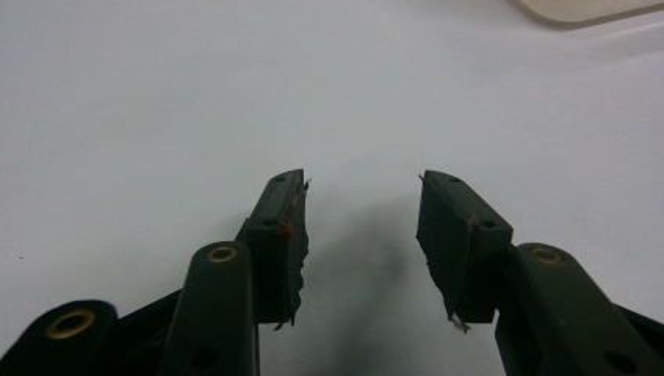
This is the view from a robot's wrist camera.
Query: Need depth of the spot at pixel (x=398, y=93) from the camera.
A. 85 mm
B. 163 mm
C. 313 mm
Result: B. 163 mm
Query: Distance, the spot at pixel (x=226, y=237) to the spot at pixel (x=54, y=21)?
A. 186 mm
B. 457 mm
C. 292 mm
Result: A. 186 mm
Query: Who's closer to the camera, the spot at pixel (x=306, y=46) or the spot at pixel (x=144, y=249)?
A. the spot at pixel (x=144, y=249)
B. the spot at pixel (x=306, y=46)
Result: A. the spot at pixel (x=144, y=249)
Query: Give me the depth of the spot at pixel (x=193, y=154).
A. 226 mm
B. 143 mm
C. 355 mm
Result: B. 143 mm
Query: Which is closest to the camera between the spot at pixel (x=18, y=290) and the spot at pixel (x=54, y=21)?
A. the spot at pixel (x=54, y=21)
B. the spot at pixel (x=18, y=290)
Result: B. the spot at pixel (x=18, y=290)
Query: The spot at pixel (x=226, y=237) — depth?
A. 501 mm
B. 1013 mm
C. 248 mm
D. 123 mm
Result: D. 123 mm
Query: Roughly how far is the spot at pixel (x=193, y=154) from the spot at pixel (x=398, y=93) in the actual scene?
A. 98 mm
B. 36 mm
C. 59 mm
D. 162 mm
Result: A. 98 mm
